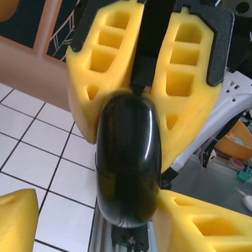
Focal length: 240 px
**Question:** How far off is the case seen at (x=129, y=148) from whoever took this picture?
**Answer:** approximately 7.2 centimeters

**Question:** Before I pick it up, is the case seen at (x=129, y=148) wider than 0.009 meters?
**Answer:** yes

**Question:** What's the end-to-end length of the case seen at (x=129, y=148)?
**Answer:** approximately 4.6 centimeters

